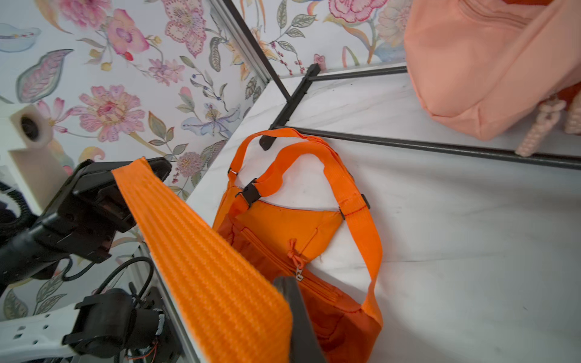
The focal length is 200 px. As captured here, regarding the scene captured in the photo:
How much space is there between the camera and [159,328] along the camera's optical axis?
1.387 feet

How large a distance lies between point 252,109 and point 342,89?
0.340m

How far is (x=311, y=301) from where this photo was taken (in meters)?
0.276

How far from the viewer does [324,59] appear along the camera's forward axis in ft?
2.089

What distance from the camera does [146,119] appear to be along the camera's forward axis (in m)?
0.619

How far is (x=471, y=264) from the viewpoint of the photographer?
9.40 inches

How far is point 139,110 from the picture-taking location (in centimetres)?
60.1

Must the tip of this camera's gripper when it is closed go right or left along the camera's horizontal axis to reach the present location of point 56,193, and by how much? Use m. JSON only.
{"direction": "left", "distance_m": 0.220}

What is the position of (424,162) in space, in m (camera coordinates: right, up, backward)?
(0.228, 0.017, -0.327)

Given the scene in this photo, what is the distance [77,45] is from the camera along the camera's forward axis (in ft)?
1.610

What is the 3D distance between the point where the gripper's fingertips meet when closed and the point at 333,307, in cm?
20.1

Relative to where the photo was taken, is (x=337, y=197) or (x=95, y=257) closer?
(x=95, y=257)

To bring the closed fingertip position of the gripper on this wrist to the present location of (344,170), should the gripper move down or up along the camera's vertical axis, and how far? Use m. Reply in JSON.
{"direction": "up", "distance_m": 0.057}

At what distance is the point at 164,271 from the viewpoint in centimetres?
8.0

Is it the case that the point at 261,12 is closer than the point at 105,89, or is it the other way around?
the point at 105,89

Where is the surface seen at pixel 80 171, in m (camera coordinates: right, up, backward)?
(-0.214, 0.002, -0.213)

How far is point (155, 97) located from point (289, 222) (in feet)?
1.827

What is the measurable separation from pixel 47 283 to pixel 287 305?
826mm

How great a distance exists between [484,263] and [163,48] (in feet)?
2.718

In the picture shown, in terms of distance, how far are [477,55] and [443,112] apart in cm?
7.3

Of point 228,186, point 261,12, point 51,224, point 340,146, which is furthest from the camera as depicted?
point 261,12

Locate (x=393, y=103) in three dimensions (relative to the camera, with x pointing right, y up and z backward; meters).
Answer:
(0.229, 0.136, -0.422)

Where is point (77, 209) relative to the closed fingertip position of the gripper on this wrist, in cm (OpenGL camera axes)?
(-19.1, 2.0, -9.2)

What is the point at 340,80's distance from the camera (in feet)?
1.832

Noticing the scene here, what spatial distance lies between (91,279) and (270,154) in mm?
641

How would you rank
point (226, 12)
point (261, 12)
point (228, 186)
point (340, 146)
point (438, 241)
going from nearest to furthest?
1. point (438, 241)
2. point (340, 146)
3. point (228, 186)
4. point (261, 12)
5. point (226, 12)

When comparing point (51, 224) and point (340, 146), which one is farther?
point (340, 146)
